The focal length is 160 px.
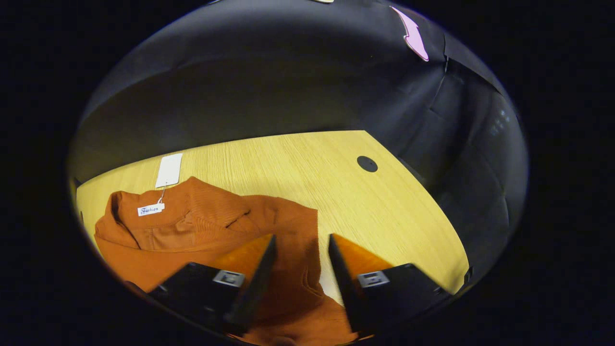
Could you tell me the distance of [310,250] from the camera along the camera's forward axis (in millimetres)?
165

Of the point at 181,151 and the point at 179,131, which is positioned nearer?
the point at 179,131

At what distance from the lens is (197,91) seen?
15.7 cm

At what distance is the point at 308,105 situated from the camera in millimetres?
283

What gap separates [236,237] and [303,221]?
0.09 metres

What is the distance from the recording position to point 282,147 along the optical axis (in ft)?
0.99

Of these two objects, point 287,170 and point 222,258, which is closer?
point 222,258

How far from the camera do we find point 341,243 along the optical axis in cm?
12.1

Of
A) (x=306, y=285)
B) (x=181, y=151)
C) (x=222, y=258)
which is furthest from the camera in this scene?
(x=181, y=151)

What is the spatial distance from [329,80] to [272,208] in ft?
0.92

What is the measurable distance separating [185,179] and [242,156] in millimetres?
117

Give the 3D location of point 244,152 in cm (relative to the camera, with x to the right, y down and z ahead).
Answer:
(-11.7, -5.0, 27.4)

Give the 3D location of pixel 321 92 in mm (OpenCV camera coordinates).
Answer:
(31, -190, 266)

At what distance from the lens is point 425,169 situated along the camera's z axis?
2.087 feet

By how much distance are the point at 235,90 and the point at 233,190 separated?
0.18 m

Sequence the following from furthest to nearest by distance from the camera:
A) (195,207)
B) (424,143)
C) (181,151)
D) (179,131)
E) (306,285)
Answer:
(424,143)
(181,151)
(179,131)
(195,207)
(306,285)

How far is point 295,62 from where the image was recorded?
19.1 cm

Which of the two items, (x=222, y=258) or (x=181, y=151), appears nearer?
(x=222, y=258)

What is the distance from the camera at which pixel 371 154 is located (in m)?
0.35

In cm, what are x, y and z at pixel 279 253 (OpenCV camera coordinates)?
(-3.0, 10.1, 15.4)

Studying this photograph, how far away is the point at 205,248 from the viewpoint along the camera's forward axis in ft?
0.43

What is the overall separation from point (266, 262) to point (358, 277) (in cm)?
6.9

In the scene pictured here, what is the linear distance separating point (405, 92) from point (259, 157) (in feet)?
1.66
